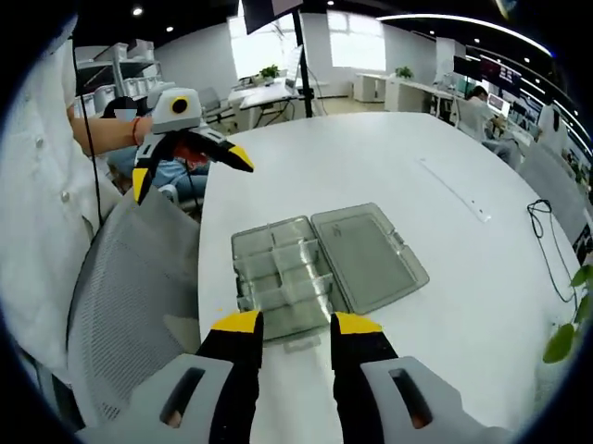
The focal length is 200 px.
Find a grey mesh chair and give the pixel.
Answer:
(139, 305)

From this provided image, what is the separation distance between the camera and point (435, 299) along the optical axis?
21.3 centimetres

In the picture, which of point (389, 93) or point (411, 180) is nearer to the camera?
point (411, 180)

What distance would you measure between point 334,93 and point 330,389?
5325mm

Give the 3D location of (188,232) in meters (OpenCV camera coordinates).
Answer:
(-0.211, 0.012, 0.341)

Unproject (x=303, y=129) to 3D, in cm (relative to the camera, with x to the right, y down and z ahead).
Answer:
(2.4, -36.2, 66.5)

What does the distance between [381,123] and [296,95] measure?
0.385 m

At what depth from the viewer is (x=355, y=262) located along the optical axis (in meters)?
0.248

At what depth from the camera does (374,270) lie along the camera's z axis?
23.7 centimetres

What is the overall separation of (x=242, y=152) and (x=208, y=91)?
3.942m

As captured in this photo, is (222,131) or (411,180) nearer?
(411,180)

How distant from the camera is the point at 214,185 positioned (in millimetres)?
466

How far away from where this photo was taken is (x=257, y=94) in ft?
2.873

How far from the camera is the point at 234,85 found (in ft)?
10.775

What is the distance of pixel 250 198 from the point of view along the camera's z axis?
16.02 inches

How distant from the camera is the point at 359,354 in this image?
6.5 centimetres

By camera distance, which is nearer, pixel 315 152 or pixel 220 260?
pixel 220 260

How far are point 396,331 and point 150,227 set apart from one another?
39.7 cm
